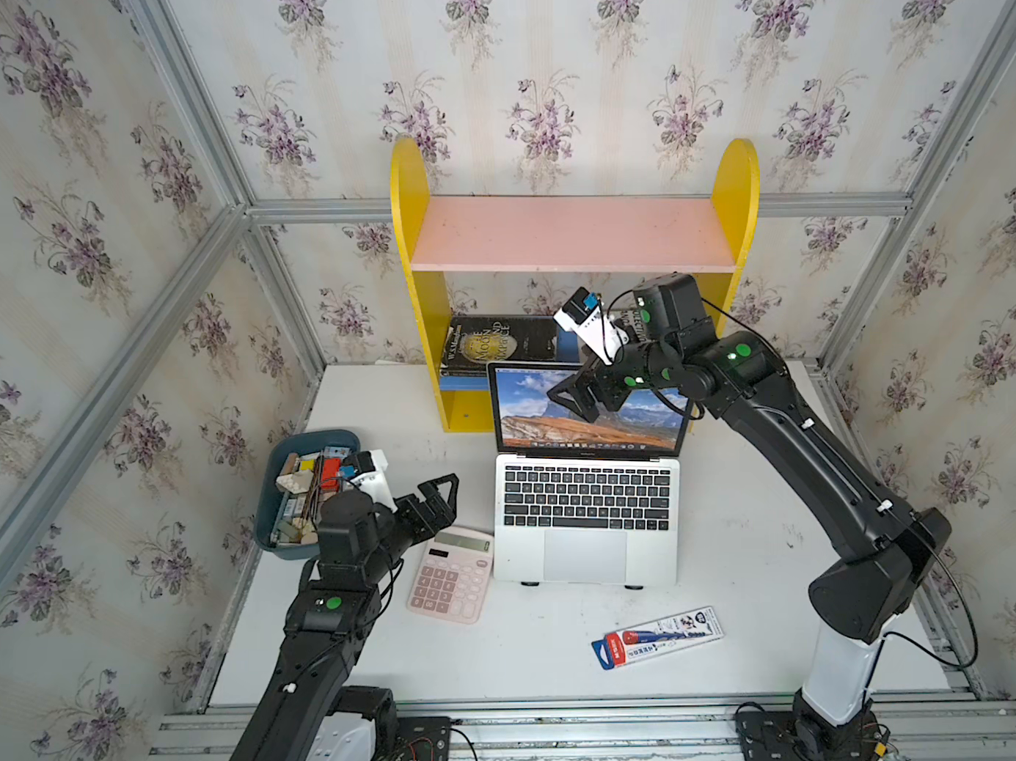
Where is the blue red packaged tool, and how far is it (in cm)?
(674, 633), 83.6 cm
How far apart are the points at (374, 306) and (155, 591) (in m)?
0.639
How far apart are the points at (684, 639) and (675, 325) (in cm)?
52.0
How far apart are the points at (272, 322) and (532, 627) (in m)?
0.789
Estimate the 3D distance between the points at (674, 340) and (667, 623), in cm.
49.9
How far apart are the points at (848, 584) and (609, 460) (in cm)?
44.2
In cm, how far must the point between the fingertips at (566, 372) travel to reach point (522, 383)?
6.8
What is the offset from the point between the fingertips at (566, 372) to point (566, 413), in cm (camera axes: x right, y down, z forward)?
0.1, 5.7, 7.0
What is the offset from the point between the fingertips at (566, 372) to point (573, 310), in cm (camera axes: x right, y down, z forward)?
0.5, -6.4, -12.2
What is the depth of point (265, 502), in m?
0.931
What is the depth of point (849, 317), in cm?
116.1
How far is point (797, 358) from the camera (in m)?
1.282
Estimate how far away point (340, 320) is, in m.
1.182
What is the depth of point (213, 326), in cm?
90.7
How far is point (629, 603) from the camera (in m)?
0.879
